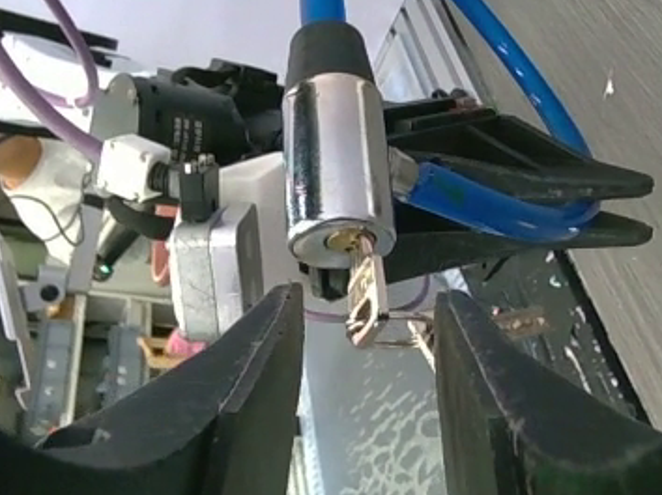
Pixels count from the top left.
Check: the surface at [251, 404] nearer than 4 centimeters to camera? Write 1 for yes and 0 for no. 0
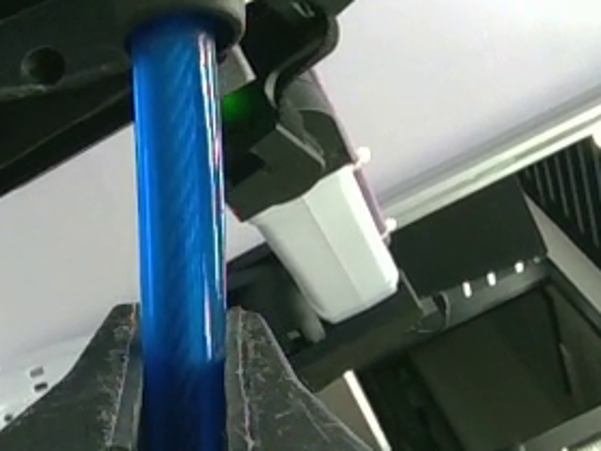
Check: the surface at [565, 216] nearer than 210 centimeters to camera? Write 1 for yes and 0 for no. 0
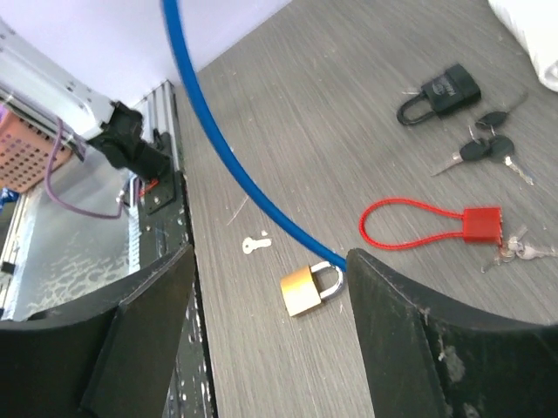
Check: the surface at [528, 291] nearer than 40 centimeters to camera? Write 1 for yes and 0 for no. 1
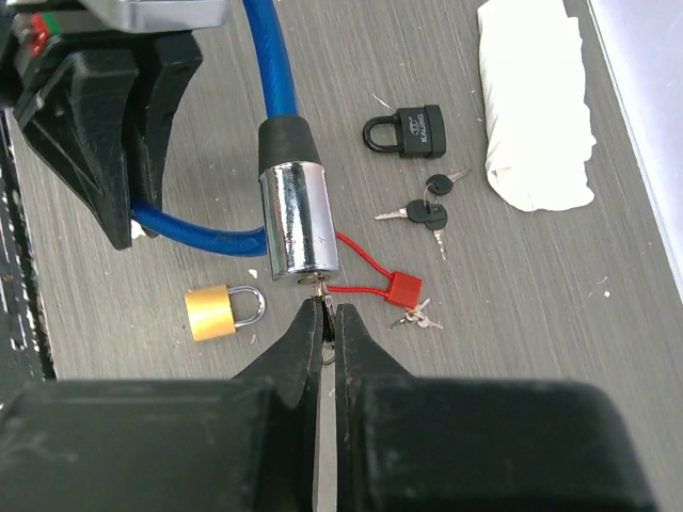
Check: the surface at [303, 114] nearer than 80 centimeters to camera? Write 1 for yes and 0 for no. 1
